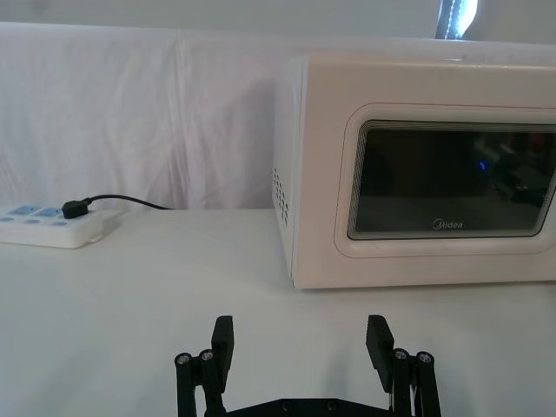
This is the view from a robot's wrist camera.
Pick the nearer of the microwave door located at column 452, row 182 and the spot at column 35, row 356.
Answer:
the spot at column 35, row 356
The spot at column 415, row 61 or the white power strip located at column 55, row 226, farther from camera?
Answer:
the white power strip located at column 55, row 226
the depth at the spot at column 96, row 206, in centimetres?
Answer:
approximately 66 cm
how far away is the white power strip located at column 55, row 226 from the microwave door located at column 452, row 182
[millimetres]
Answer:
approximately 512 mm
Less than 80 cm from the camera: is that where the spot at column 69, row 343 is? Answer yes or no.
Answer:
yes
